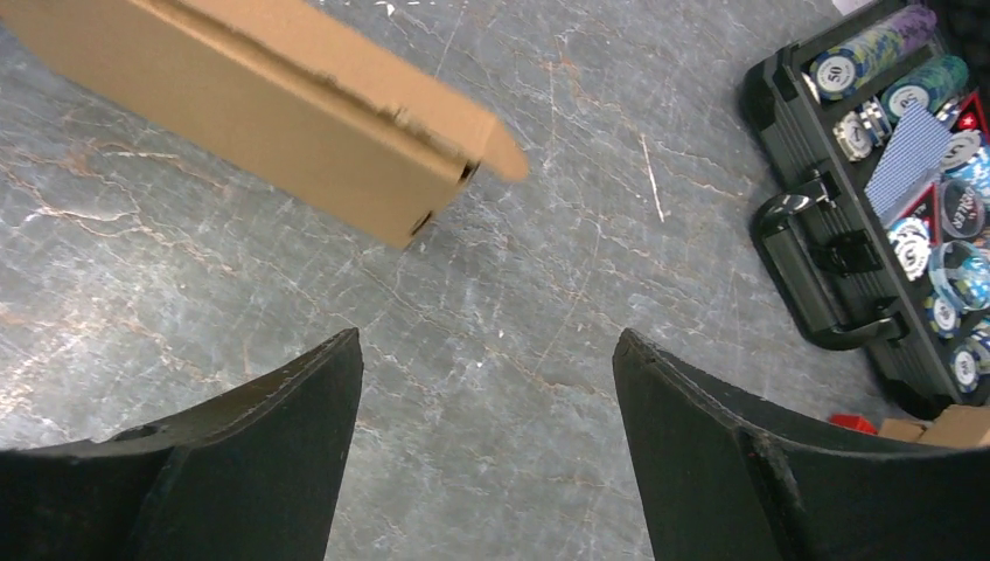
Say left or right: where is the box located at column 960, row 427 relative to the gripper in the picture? right
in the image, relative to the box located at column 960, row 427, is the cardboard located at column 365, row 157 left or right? left
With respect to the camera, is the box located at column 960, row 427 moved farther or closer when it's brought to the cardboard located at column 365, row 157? closer
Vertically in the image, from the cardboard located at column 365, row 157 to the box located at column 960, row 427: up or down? down
